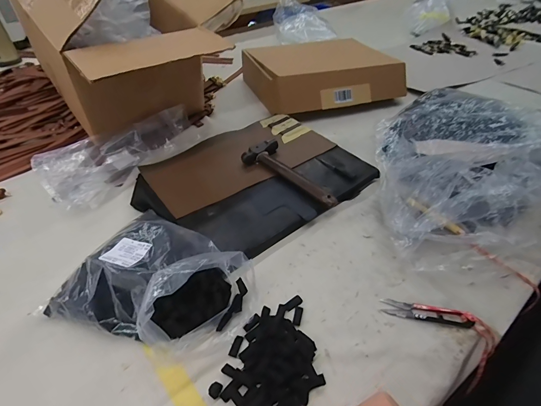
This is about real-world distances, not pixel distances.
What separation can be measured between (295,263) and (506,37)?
1577 mm

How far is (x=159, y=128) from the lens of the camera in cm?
63.2

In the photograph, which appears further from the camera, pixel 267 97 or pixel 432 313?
pixel 267 97

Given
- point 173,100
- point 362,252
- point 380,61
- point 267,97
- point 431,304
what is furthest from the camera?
point 380,61

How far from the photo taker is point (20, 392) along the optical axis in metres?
0.325

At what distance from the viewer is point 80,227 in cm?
49.8

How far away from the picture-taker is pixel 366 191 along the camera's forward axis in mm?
563

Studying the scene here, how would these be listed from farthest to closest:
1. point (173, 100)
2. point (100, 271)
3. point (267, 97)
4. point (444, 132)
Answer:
point (267, 97) > point (173, 100) > point (444, 132) > point (100, 271)

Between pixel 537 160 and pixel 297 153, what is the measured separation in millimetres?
418

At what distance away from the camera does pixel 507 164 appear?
0.506 metres

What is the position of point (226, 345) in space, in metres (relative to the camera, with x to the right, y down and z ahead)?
(-0.051, 0.163, 0.350)

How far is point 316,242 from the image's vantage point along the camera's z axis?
0.463 metres

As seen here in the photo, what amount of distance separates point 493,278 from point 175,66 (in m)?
0.643

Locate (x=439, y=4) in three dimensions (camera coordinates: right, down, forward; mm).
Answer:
(746, -872, 1347)

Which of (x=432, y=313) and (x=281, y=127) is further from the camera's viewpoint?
(x=281, y=127)

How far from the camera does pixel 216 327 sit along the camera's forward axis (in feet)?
1.183

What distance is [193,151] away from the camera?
0.612m

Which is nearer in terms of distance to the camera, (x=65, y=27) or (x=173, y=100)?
(x=65, y=27)

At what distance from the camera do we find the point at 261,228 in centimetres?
46.2

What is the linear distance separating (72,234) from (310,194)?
15.20 inches

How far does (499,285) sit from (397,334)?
179 mm

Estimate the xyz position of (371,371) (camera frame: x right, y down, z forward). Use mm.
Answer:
(111, 185, 336)

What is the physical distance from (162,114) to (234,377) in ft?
1.633
